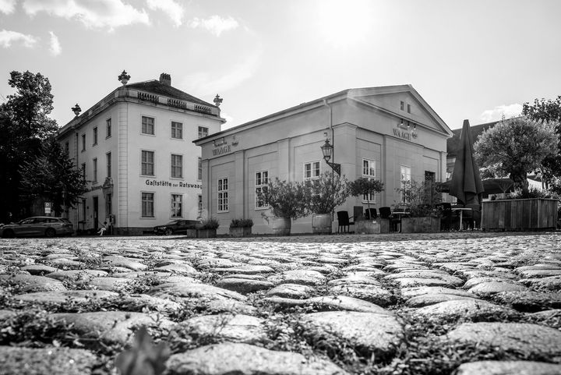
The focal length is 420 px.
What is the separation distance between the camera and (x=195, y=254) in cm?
565

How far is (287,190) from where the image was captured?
1705cm

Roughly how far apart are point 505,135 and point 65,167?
1317 inches

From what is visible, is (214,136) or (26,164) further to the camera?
(26,164)

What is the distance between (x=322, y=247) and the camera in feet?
24.4

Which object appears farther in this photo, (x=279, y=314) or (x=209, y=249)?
(x=209, y=249)

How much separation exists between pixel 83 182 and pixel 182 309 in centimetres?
3773

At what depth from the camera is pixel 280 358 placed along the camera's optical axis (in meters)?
1.26

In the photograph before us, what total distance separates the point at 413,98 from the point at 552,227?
460 inches

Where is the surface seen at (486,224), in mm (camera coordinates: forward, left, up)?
(13945, -6855, -1218)

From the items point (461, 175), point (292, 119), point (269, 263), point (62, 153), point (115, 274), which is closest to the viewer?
point (115, 274)

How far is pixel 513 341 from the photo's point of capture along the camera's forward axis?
1.39 metres

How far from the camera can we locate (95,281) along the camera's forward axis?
2.78 meters

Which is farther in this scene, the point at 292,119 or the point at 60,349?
the point at 292,119

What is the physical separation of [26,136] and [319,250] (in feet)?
138

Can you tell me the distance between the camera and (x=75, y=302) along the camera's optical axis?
1922mm

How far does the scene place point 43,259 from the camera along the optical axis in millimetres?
4500

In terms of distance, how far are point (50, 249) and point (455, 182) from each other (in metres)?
14.2

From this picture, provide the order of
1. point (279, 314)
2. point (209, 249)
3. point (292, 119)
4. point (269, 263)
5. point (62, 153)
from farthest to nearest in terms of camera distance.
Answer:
point (62, 153) → point (292, 119) → point (209, 249) → point (269, 263) → point (279, 314)

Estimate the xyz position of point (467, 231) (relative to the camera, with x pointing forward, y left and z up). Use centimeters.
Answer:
(1552, -694, -162)

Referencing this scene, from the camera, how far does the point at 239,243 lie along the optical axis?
31.9 ft

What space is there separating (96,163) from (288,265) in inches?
1428

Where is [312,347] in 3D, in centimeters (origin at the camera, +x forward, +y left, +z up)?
(143, -11, -55)
